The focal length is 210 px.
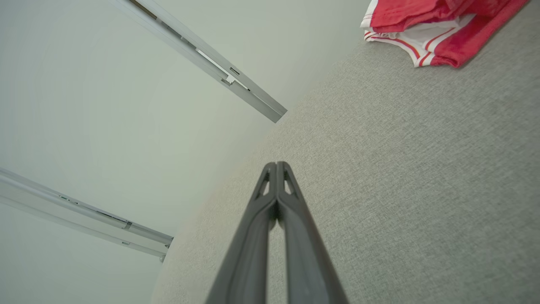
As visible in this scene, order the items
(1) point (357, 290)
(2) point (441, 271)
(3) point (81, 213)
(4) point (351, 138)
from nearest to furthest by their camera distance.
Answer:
(2) point (441, 271) < (1) point (357, 290) < (4) point (351, 138) < (3) point (81, 213)

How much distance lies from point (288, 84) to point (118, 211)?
113.5 cm

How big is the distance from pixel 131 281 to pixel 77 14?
1.334 m

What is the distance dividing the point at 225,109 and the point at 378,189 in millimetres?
694

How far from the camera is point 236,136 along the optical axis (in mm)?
869

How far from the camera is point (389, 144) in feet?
0.661

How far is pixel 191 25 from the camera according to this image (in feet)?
2.050

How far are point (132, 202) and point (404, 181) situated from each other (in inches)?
50.05

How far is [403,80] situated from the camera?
0.751ft

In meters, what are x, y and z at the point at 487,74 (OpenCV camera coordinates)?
(0.178, -0.063, 0.162)

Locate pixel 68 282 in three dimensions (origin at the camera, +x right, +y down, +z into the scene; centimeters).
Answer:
(-108.0, 70.4, 104.7)

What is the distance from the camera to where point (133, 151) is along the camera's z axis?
89.8 centimetres

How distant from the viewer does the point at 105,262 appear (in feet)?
3.696

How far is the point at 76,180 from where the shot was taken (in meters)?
0.988

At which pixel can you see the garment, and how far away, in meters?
(438,29), 0.203 meters

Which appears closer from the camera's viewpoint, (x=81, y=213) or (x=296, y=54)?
(x=296, y=54)

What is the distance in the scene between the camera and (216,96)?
2.515 ft

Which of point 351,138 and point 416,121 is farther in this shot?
point 351,138
